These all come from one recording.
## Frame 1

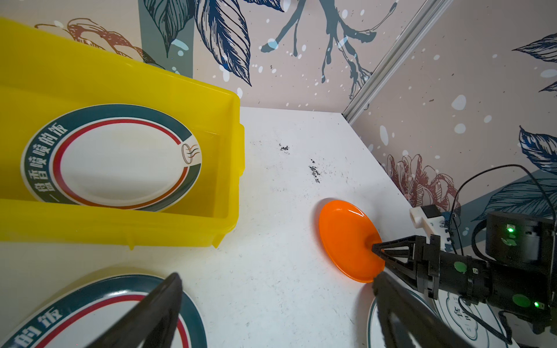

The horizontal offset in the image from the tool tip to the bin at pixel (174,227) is 99 mm left.
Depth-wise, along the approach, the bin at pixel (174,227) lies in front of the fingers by 87 mm.
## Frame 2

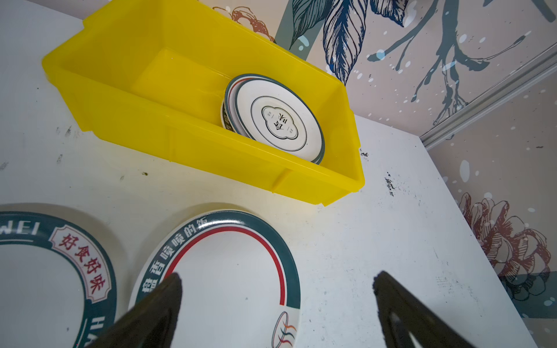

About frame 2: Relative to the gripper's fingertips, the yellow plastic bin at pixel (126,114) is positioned 153 mm left, 45 mm up and 145 mm forward.
